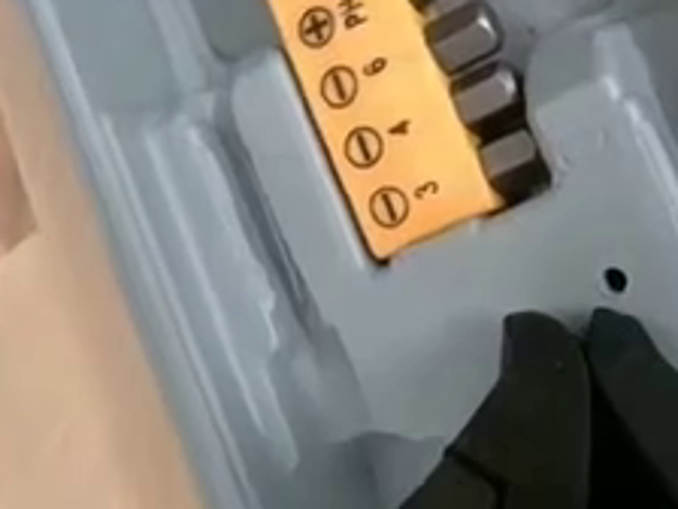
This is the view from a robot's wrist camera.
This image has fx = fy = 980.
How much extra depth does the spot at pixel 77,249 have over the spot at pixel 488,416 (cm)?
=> 8.4
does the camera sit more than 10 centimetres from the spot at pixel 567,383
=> nope
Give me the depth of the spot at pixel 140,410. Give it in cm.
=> 15.7
